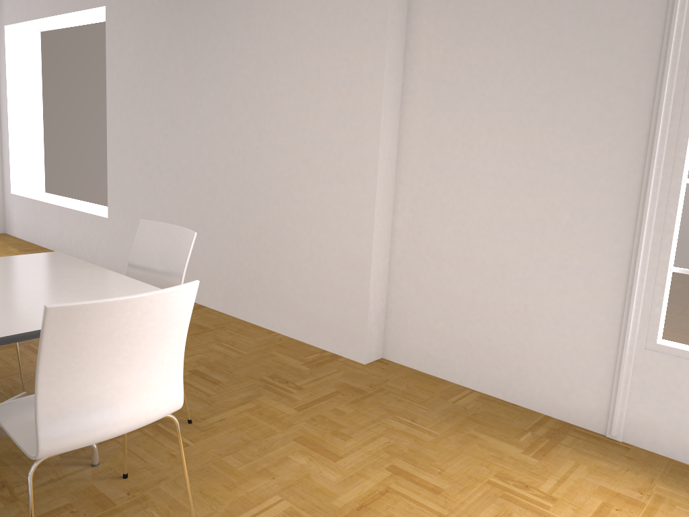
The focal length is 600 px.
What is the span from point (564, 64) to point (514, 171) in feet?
1.92

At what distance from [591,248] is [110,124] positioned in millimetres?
4406

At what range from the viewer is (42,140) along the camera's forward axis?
24.2ft

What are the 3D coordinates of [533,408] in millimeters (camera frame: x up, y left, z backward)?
(-887, -1032, -3250)

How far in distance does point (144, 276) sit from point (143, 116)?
8.58 ft

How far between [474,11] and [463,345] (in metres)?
1.88

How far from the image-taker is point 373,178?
11.8 ft

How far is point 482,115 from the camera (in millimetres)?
3285

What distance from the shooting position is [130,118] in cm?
529

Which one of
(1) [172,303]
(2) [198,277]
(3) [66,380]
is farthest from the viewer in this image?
(2) [198,277]

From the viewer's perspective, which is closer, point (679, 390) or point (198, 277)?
point (679, 390)

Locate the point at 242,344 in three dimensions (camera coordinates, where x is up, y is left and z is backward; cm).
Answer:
(-66, 69, -401)

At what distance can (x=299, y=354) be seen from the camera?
389 centimetres

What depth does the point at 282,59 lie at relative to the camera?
4.00 meters

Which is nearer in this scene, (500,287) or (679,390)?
(679,390)

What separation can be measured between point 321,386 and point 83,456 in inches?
51.8

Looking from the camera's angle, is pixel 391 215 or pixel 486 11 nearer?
pixel 486 11

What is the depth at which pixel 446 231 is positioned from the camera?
350 centimetres

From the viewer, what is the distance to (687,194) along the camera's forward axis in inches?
107

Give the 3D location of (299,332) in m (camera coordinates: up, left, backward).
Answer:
(-0.60, 0.32, -4.14)

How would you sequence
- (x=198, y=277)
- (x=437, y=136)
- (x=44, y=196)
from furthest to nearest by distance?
(x=44, y=196)
(x=198, y=277)
(x=437, y=136)

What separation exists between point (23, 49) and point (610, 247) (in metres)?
6.97

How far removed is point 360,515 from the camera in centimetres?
225
